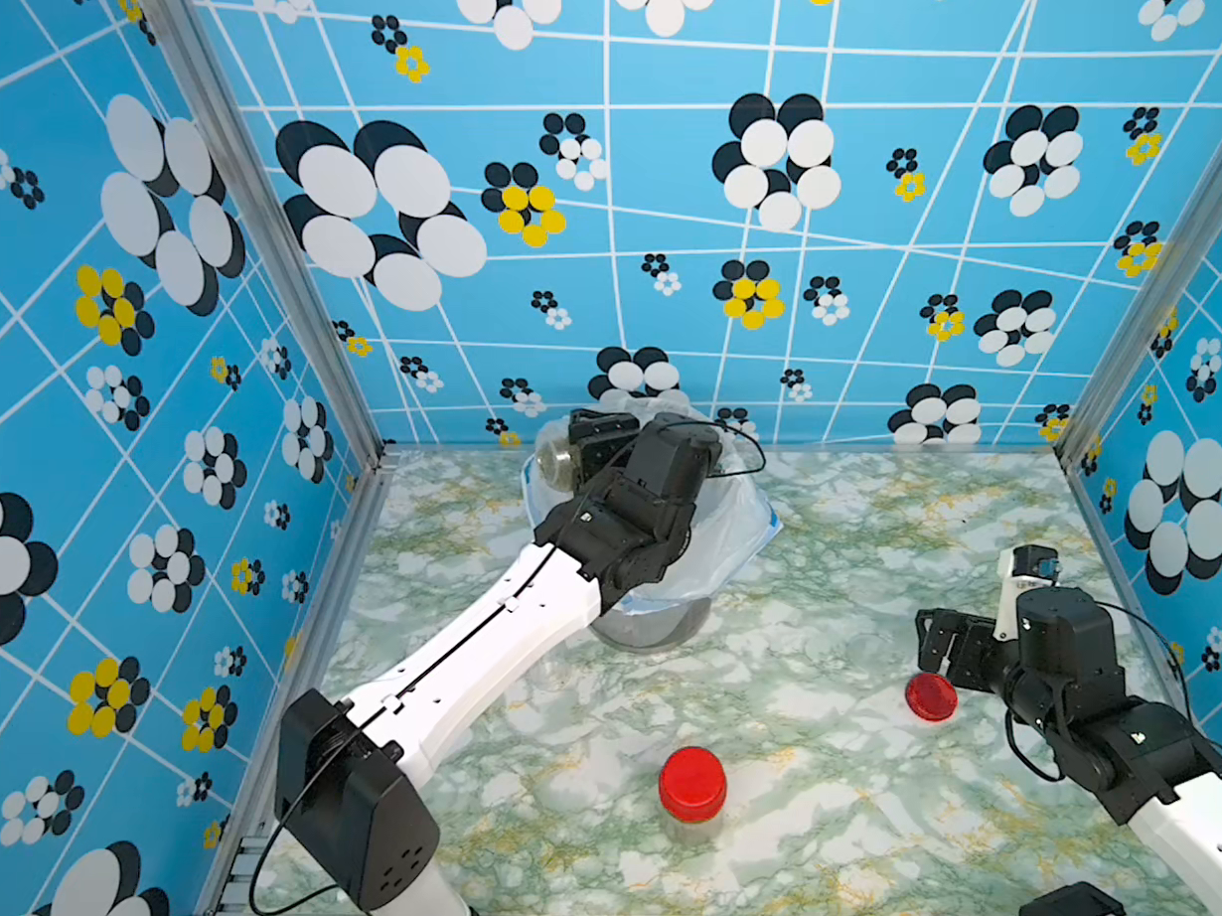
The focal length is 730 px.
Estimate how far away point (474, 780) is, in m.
0.884
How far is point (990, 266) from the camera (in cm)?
101.1
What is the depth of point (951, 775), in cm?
88.3
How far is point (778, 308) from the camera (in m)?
1.081
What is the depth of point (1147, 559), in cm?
107.0
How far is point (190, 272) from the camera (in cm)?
83.8
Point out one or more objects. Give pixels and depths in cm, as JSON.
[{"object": "near red-lid jar", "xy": [692, 783], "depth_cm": 75.3}, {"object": "red jar lid", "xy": [934, 698], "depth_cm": 92.9}]
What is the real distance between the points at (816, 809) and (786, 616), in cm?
26.5
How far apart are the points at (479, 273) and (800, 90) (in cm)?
48.0
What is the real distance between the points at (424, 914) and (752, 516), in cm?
50.9
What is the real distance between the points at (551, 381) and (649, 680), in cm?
50.2
